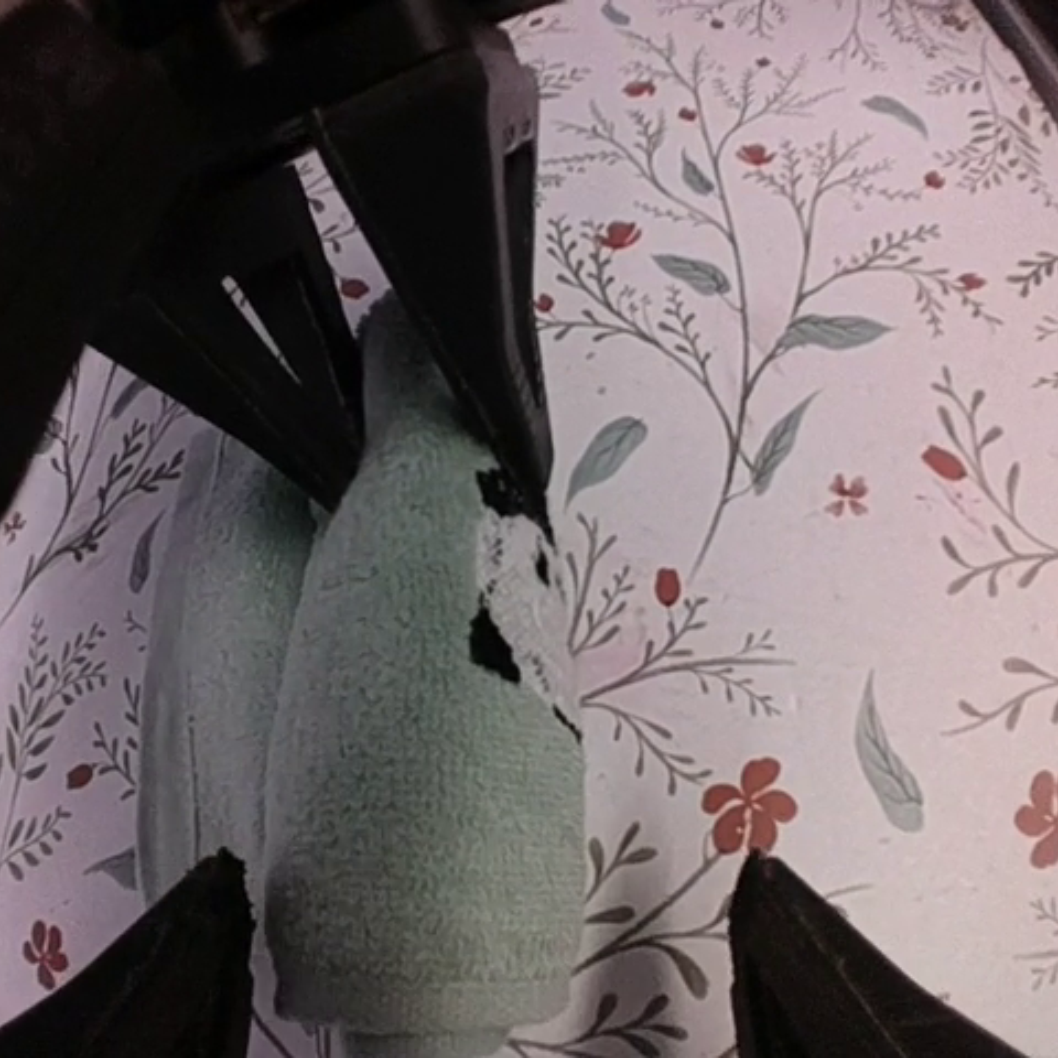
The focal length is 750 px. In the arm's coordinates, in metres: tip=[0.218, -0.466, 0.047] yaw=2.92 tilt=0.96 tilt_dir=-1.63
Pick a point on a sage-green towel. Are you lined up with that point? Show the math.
Sage-green towel: at (415, 748)
Spot straight below the gripper: (490, 898)
Gap right in the image ≈ -0.006 m
Gap up in the image ≈ 0.019 m
Image right, in the arm's axes = (cos(yaw), sin(yaw)) = (cos(2.92), sin(2.92)) = (-0.976, 0.220)
Image up, in the arm's axes = (-sin(yaw), cos(yaw)) = (-0.220, -0.976)
Move = gap right × image right + gap up × image up = -0.006 × (-0.976, 0.220) + 0.019 × (-0.220, -0.976) = (0.002, -0.020) m
New position = tip + move = (0.218, -0.466) + (0.002, -0.020) = (0.220, -0.486) m
Length of the move = √(0.002² + (-0.020)²) = 0.02010 m
Lined up (within 0.02 m)? 0.02010 ≥ 0.02, so no
